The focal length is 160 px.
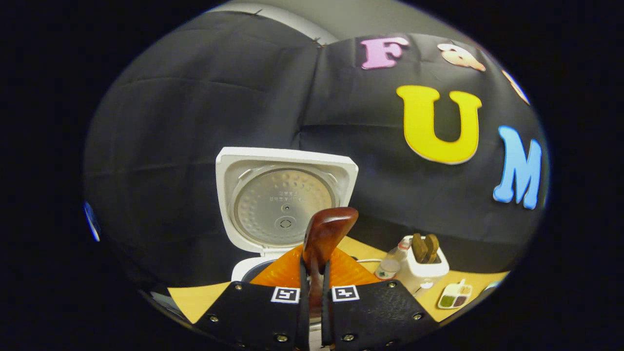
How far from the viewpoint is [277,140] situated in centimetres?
81.8

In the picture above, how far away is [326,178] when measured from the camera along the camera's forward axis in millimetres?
257

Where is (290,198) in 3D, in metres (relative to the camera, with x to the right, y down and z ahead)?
(-0.038, 0.039, 0.264)

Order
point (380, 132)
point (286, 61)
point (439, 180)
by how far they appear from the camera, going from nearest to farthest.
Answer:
point (439, 180) < point (380, 132) < point (286, 61)

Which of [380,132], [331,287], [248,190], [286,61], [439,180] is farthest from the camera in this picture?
[286,61]

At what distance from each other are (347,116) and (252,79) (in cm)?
61.0

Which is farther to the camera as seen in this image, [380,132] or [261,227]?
[380,132]

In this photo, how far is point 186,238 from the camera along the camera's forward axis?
61.1 cm

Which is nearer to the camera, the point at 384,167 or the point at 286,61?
the point at 384,167

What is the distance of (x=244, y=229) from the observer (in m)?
0.258

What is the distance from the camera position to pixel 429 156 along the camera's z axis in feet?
1.432

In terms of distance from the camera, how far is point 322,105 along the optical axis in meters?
0.677

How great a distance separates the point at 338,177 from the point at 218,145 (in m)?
0.762

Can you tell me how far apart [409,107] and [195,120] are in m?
0.977

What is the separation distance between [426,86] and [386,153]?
0.378 meters

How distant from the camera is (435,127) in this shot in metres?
0.403

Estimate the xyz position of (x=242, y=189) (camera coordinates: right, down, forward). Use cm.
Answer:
(-11.1, 2.1, 22.8)

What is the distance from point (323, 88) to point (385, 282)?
2.751ft

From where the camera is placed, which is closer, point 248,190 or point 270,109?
point 248,190

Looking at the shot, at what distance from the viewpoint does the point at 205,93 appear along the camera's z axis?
0.579m

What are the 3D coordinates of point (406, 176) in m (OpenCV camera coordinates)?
(0.340, -0.008, 0.505)

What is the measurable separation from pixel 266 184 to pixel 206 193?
0.758m

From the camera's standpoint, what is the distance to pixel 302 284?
74 millimetres
